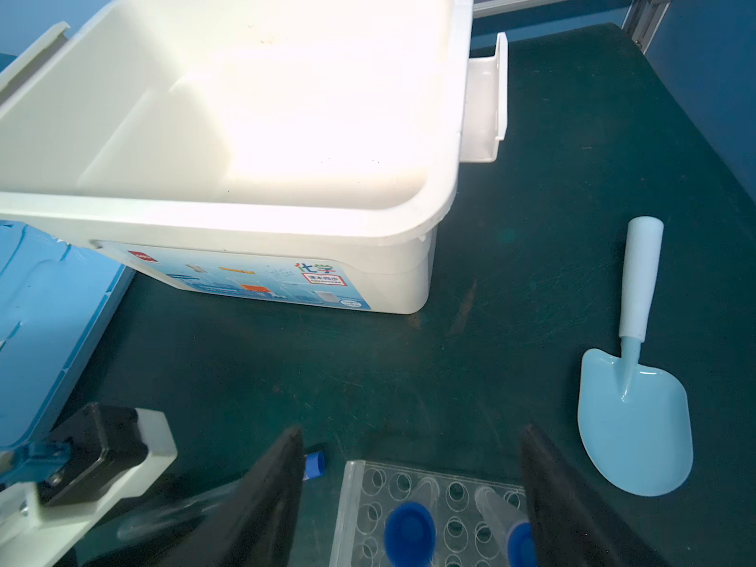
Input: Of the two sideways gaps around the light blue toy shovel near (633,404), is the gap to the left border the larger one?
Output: Yes.
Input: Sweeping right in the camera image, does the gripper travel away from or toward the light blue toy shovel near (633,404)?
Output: Toward.
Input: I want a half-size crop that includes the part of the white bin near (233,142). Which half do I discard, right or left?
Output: Right.
